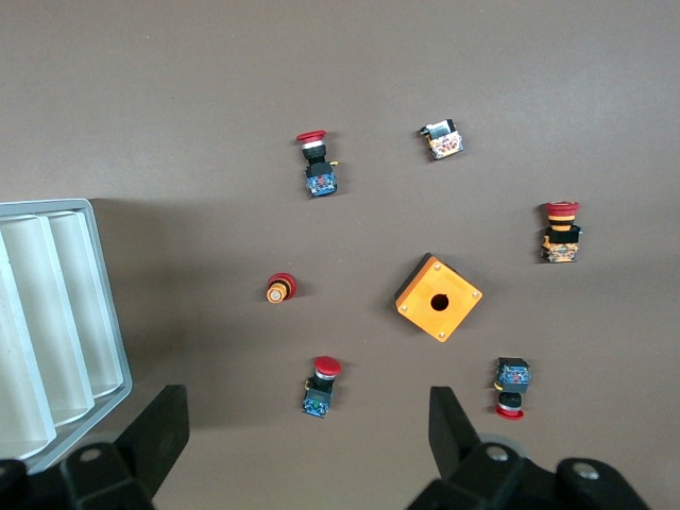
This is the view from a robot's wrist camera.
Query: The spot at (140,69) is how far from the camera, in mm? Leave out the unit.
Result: 519
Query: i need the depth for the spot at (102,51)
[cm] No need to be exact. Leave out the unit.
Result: 52
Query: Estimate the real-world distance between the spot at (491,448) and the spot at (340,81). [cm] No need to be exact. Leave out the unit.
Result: 49
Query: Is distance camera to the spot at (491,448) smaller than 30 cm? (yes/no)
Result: Yes.
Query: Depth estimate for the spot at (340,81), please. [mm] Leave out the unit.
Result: 509
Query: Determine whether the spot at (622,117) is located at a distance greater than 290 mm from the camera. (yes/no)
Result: Yes.
